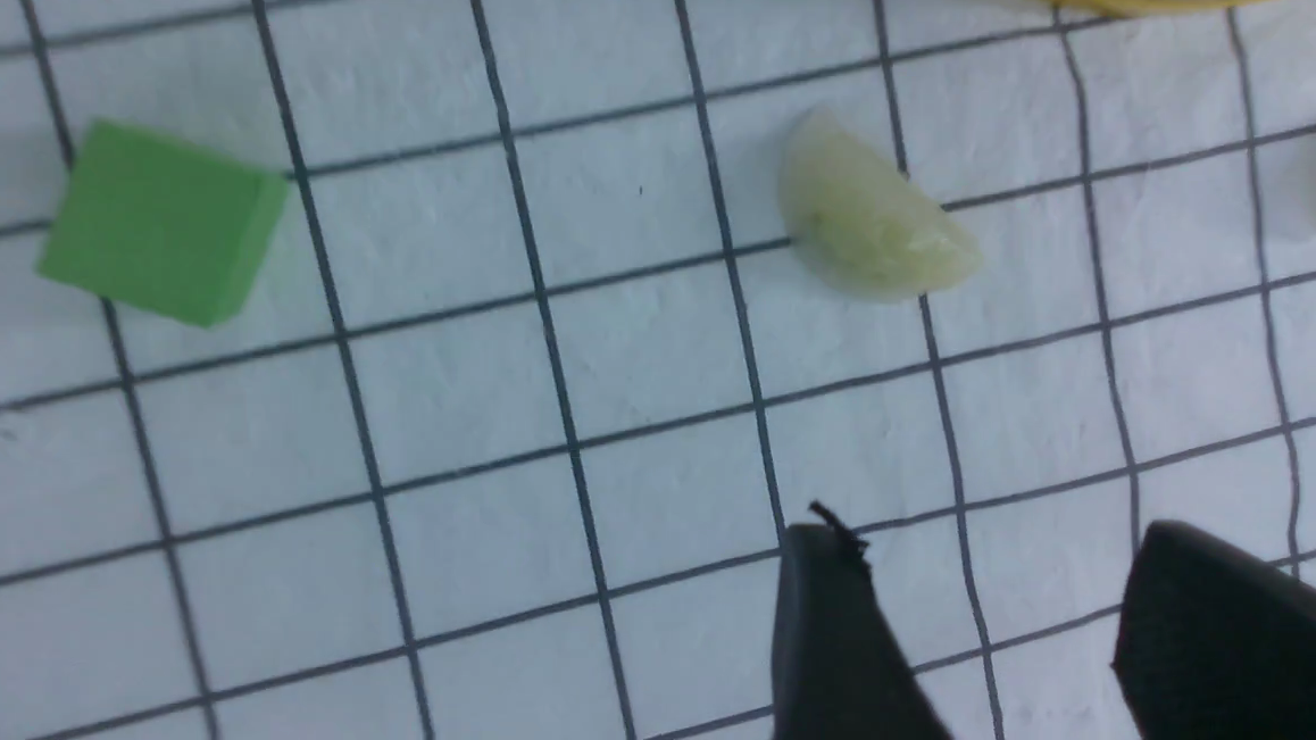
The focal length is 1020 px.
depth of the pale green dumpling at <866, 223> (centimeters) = 26.4
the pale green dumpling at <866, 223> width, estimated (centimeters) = 3.3
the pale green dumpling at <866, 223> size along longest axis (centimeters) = 5.5
